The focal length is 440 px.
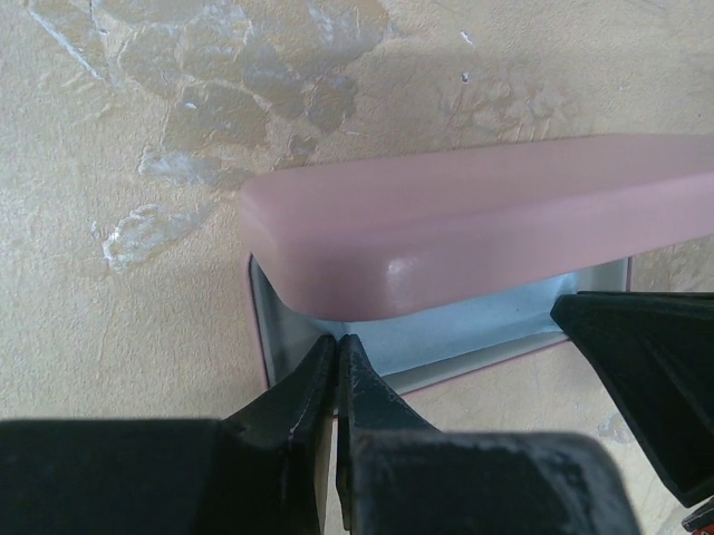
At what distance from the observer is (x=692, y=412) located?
136mm

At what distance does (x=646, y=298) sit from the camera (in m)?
0.15

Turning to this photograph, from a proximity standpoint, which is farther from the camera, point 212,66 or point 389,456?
point 212,66

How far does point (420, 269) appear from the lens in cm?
7.5

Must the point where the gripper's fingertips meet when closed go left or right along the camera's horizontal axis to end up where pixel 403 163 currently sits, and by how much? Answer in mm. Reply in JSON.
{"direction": "right", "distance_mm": 21}

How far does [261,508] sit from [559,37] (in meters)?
0.19

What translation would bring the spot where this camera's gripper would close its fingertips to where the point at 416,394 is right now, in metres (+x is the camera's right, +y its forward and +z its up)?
(0.030, 0.024, -0.024)

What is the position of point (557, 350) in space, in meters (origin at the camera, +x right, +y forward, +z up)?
(0.091, 0.201, -0.037)

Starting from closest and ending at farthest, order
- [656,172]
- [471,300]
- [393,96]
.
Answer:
1. [656,172]
2. [393,96]
3. [471,300]

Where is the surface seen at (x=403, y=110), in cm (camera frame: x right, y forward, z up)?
(1.4, 15.0, 5.6)

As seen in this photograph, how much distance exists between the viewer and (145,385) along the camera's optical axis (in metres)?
0.13

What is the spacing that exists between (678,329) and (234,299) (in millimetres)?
146

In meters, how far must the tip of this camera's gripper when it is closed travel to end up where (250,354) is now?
0.03

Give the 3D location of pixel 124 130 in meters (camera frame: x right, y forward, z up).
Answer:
(-0.066, 0.119, 0.039)

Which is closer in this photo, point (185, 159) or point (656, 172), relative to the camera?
point (656, 172)

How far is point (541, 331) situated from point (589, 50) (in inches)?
4.69

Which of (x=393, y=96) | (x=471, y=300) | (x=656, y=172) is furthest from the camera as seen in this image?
(x=471, y=300)

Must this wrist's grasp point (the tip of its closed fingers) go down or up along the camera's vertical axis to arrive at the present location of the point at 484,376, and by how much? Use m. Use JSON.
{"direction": "down", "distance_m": 0.020}

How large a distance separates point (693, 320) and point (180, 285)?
0.531 ft

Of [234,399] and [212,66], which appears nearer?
[212,66]

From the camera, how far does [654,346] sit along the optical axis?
149 mm

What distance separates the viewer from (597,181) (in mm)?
98

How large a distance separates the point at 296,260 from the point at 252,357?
0.08m

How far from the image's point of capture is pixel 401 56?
0.15 m

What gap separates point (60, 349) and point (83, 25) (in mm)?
88

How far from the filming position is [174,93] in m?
0.12

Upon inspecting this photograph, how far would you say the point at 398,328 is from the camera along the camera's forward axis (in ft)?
0.53
